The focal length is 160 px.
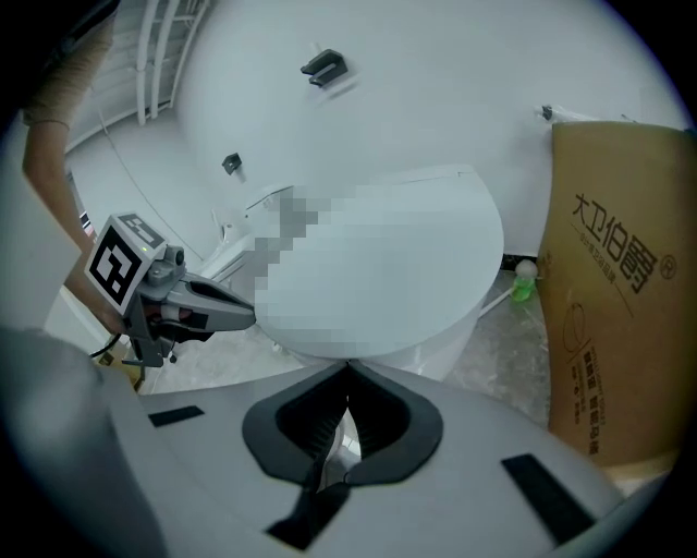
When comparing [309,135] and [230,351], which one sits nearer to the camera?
[309,135]

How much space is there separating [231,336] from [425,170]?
1.370m

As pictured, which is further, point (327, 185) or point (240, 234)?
point (240, 234)

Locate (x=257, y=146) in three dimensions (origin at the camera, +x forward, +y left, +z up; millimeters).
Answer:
(881, 653, 954)

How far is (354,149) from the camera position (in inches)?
26.15

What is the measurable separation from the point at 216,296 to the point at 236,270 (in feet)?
1.862

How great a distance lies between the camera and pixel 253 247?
68.4 cm

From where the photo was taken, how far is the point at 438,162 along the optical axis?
0.538 m

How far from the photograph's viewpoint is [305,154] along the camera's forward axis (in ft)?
2.594

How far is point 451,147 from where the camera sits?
472 mm

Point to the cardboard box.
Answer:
[621, 283]

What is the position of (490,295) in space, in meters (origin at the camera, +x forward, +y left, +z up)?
(0.579, -0.601, -0.061)

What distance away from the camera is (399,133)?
1.738 feet

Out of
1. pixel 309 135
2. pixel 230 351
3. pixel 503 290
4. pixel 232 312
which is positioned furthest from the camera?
pixel 230 351

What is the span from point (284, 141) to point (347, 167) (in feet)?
1.530

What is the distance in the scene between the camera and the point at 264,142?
838mm

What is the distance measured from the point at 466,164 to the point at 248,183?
1569 millimetres

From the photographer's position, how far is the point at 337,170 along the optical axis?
78.3 cm
